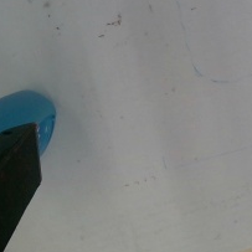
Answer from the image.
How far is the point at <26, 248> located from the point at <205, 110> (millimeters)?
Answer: 251 millimeters
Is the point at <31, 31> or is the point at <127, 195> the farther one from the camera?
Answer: The point at <127, 195>
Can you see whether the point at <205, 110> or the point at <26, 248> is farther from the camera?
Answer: The point at <26, 248>
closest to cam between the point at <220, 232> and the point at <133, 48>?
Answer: The point at <133, 48>
